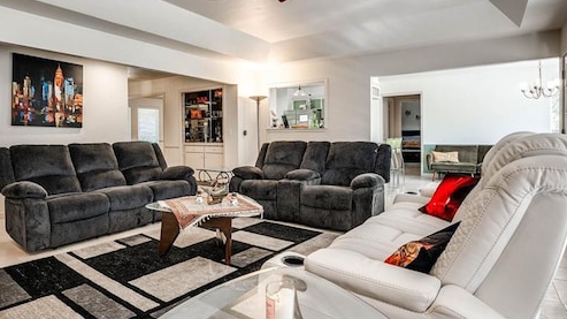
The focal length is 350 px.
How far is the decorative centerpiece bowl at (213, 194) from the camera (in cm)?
334.8
